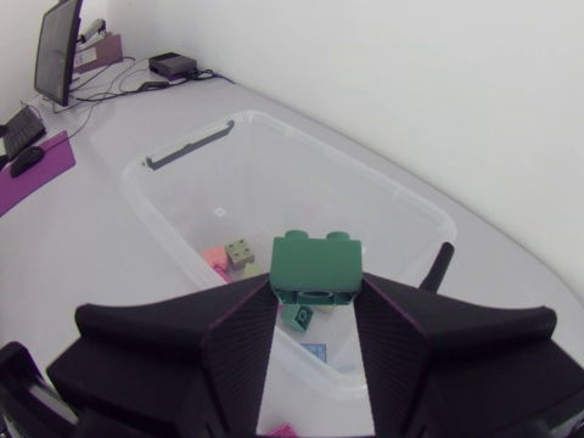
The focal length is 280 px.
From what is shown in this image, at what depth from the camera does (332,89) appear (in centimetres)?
61.7

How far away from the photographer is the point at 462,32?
1.125ft

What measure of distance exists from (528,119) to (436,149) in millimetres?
215

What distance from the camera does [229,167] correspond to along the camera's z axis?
353mm

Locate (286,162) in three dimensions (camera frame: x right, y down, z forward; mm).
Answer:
(-7, -68, 329)

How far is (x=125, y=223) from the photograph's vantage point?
40.9 cm

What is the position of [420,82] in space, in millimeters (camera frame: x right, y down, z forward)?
(252, -274, 461)

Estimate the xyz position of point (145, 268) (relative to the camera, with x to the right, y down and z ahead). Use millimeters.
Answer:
(-215, 73, 360)

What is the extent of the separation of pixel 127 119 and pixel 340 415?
81.1 centimetres

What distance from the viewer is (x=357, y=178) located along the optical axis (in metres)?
0.27

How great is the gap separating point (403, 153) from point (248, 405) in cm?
61.0

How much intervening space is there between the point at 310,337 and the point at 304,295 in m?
0.25

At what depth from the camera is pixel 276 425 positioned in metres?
0.24

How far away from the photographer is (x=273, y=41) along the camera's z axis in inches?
25.79

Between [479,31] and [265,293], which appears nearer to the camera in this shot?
[265,293]

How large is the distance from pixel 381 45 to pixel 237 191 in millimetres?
419

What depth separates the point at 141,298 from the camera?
0.33 metres

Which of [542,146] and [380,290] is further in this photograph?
[542,146]

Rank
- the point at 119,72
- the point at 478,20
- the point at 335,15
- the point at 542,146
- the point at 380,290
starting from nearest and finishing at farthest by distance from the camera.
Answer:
the point at 380,290 → the point at 478,20 → the point at 542,146 → the point at 335,15 → the point at 119,72

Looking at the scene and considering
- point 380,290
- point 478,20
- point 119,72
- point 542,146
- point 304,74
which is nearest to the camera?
point 380,290

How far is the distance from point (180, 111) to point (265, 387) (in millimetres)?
692

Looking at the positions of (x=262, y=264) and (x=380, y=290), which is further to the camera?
(x=262, y=264)

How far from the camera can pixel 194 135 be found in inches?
11.60
